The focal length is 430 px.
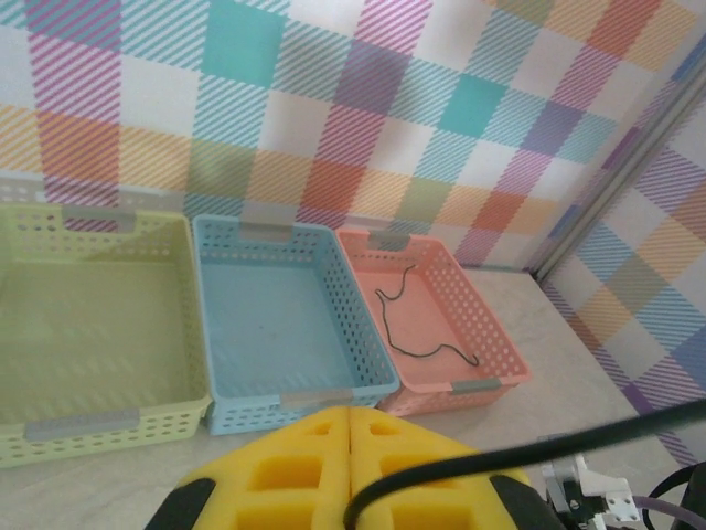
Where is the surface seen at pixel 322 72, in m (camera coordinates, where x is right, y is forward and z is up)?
(-0.032, 0.567, 0.255)

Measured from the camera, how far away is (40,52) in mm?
469

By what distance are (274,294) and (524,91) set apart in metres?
0.50

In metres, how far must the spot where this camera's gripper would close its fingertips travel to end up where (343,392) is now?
0.37

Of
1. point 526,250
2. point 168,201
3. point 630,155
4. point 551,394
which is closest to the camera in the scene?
point 168,201

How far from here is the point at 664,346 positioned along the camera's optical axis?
76.2 centimetres

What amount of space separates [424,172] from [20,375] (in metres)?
0.61

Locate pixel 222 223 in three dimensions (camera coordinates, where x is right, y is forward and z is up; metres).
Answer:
(-0.172, 0.598, 0.059)

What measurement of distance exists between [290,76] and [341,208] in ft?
0.77

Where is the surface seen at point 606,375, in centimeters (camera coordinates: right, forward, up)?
(46.6, 77.1, -19.6)

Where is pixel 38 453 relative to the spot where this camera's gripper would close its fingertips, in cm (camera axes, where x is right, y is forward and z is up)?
(-26.8, 27.9, -12.7)

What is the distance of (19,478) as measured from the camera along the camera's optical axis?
0.37 m

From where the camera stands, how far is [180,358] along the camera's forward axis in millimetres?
507

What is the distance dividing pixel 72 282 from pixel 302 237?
12.19 inches

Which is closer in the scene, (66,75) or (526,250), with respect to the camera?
(66,75)

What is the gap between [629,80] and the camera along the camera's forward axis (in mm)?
709

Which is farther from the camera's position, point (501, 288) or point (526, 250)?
point (526, 250)

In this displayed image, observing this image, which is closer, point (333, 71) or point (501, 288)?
point (333, 71)

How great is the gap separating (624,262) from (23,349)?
97.0cm

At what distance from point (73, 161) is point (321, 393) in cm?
43.8

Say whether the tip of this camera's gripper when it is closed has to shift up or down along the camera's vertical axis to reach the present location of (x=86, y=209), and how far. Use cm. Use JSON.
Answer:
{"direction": "up", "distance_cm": 10.5}

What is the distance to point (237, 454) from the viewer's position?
0.232 feet

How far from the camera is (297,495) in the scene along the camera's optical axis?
0.06 m

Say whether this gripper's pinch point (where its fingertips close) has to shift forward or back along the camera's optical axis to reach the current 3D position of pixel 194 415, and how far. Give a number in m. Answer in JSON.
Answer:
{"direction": "forward", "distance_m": 0.317}

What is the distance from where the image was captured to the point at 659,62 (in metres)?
0.70

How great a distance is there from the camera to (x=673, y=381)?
0.75m

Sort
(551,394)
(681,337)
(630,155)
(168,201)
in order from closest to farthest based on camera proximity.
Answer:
1. (168,201)
2. (551,394)
3. (681,337)
4. (630,155)
